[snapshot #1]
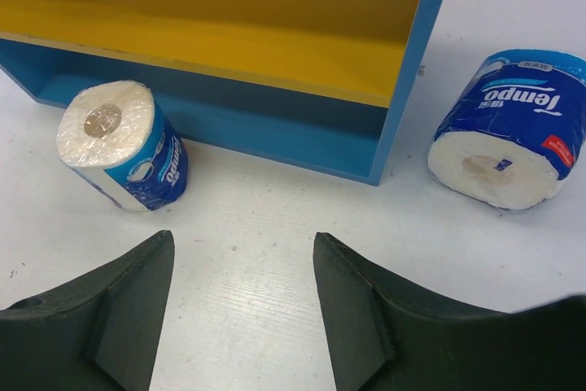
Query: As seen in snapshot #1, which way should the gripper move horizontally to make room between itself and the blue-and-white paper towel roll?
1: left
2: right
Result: 1: left
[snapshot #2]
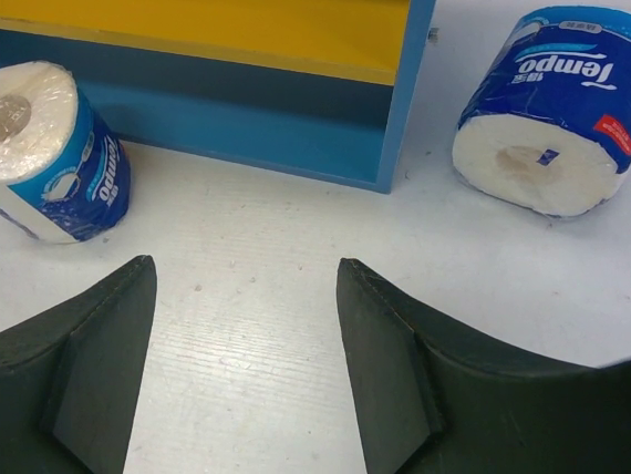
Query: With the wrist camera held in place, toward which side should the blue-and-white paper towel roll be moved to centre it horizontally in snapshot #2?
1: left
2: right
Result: 1: left
